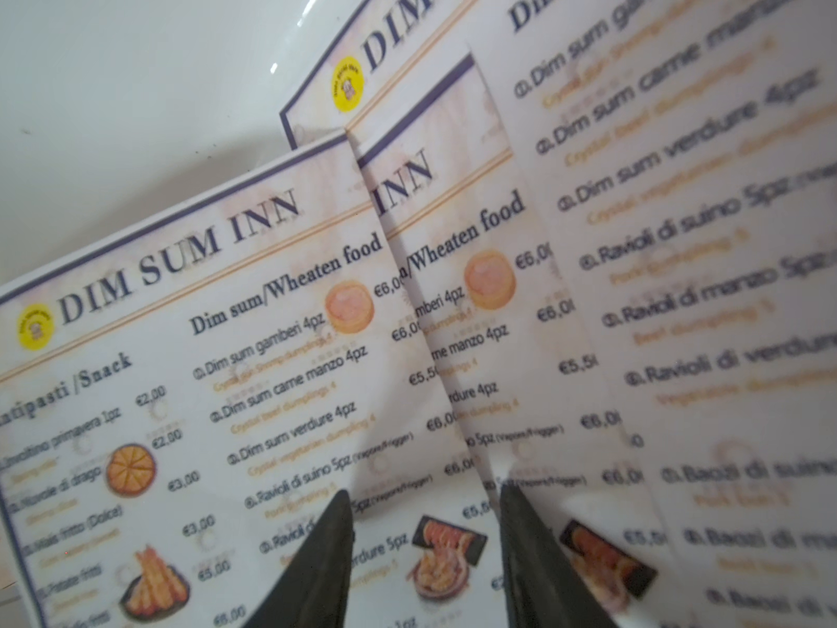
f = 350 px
How far ahead, along the approach direction, is the Dim Sum Inn menu at pixel <187, 384> from the gripper fingers? In centimeters, please. Answer in JSON.
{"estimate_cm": 1.9}

How big is the sideways gap from the hand to the Dim Sum Inn menu at pixel <187, 384>, and which way? In centimeters, please. Answer in JSON. Count left as positive.
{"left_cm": 7.1}

